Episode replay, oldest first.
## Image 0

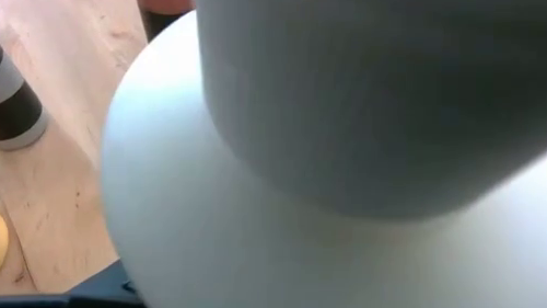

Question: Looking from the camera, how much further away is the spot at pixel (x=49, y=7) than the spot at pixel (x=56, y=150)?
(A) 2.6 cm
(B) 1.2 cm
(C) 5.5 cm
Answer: (C)

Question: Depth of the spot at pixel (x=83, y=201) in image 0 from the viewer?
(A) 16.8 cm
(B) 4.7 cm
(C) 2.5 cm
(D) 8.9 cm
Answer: (A)

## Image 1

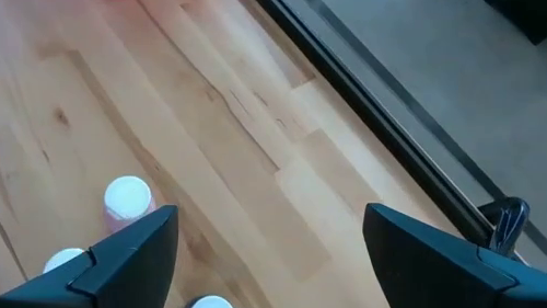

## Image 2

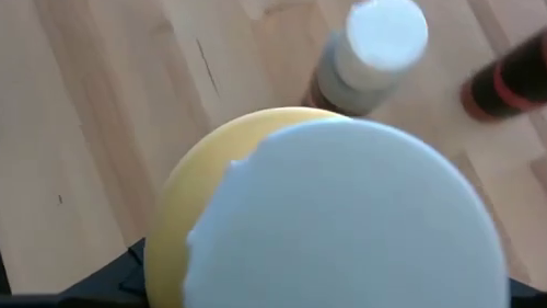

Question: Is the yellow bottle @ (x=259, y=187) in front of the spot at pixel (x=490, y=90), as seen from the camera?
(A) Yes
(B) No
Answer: (A)

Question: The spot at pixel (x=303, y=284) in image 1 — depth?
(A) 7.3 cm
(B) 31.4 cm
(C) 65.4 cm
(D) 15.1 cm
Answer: (B)

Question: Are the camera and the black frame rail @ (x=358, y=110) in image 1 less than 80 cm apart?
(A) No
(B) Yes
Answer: (B)

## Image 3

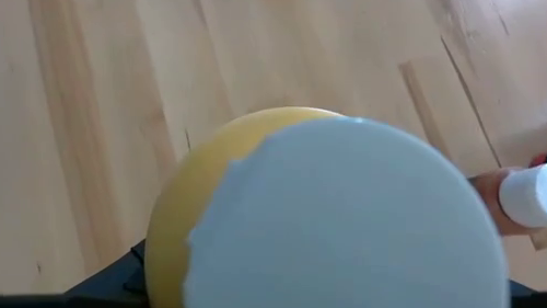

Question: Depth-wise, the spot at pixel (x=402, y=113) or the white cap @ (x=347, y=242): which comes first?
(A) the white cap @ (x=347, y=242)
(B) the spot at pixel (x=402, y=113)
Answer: (A)

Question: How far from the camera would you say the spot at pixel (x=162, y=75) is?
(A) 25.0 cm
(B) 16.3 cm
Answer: (A)

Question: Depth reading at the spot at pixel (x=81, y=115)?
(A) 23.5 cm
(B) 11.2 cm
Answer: (A)

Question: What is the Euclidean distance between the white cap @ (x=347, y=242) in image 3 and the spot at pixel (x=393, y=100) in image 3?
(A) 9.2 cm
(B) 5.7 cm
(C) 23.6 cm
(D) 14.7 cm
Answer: (C)

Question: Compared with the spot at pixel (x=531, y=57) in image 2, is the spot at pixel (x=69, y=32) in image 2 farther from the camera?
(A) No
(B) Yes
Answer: (B)

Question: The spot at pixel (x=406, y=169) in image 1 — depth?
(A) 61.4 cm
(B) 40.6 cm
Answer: (B)

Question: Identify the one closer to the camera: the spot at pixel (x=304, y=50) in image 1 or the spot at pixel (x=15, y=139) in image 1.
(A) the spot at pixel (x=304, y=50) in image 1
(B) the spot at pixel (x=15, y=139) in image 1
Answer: (B)

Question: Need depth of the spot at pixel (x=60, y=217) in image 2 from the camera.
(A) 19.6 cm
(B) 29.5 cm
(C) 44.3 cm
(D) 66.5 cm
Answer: (A)

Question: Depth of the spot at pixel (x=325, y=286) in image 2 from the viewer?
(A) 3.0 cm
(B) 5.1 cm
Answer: (B)

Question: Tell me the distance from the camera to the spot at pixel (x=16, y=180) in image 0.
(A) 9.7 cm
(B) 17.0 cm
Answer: (B)

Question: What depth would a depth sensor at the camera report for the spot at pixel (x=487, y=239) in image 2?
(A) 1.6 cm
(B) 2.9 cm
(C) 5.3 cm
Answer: (C)

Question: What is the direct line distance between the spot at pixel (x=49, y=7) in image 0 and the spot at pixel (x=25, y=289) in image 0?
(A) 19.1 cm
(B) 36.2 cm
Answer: (A)

